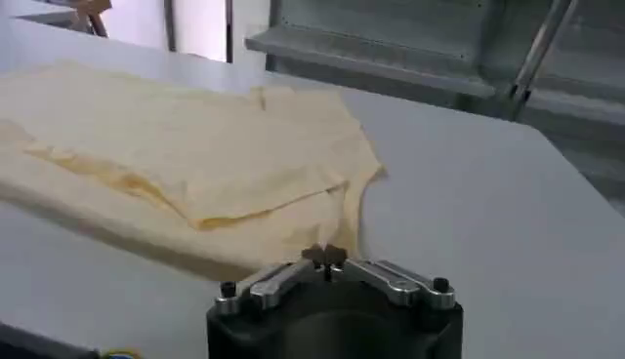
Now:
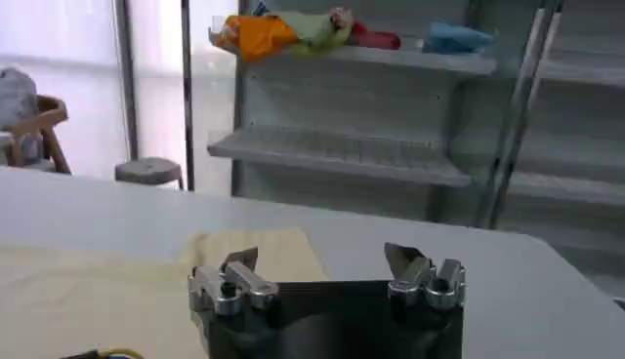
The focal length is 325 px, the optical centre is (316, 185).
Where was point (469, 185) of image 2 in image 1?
[492, 97]
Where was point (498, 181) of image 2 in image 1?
[518, 92]
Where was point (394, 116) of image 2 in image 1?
[429, 24]
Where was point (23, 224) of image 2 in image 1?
[114, 71]
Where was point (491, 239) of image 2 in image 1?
[489, 123]
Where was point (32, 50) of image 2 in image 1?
out of view
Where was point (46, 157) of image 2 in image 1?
hidden
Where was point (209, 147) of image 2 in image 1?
[246, 40]
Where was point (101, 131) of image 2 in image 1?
[139, 23]
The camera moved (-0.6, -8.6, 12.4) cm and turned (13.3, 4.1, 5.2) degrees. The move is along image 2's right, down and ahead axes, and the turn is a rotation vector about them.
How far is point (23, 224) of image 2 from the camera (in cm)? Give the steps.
Same point in image 1: (114, 71)
Lens distortion: small
With the camera's turn undone = (114, 71) rotated by (-13.3, -4.1, -5.2) degrees = (84, 167)
Disparity in x = 84 - 23 = 61 px
Pixels from centre = 84 - 316 = -232 px
Depth = (focal length * move right - pixels from centre * move ahead) / disparity = (325 * (-0.6) - (-232) * 12.4) / 61 = (-195 - (-2876.8)) / 61 = 2681.8 / 61 = 44.0 cm
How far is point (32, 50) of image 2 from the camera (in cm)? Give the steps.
Same point in image 1: out of view, so can't triangulate
Depth by eye ~ 170.1 cm
